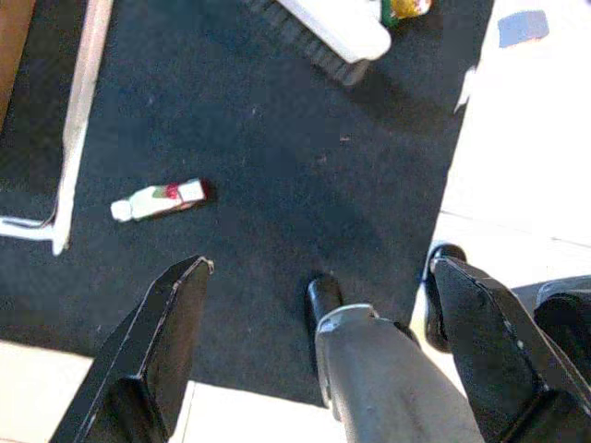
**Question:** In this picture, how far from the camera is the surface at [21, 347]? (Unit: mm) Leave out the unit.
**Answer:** 672

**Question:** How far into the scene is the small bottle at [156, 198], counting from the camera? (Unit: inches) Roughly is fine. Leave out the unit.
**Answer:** 24

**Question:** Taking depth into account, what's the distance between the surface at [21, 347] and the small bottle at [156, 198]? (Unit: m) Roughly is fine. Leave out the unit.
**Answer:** 0.37

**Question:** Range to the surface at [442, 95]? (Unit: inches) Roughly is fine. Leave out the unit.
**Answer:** 26

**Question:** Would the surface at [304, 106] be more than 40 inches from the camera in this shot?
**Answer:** no

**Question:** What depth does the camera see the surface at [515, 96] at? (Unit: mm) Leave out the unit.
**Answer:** 679

